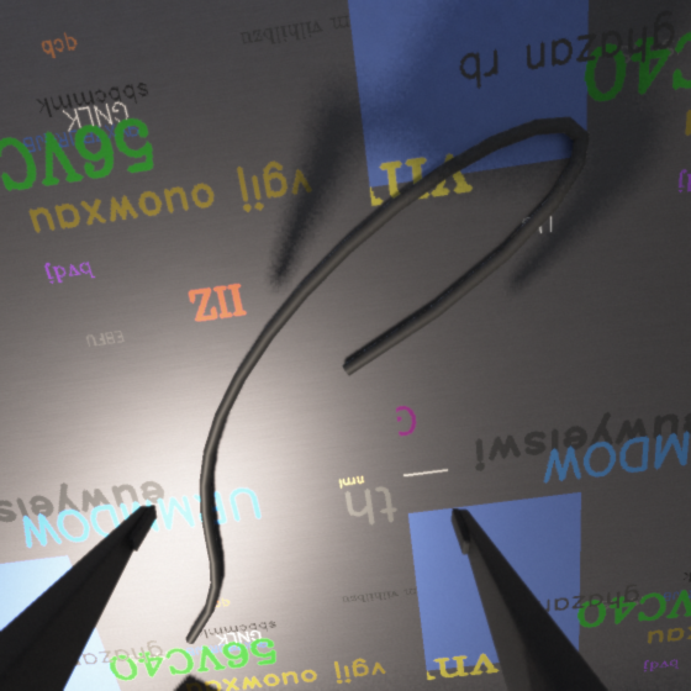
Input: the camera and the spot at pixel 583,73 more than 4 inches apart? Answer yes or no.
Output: yes
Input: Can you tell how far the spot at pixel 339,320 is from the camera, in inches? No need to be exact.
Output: Its depth is about 8 inches.
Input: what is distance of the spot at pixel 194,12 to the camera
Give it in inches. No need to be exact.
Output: It's 6 inches away.
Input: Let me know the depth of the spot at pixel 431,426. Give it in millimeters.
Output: Estimated at 206 millimeters.
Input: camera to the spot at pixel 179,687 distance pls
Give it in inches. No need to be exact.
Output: Maybe 10 inches.
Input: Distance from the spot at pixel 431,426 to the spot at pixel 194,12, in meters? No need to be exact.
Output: That's roughly 0.19 meters.
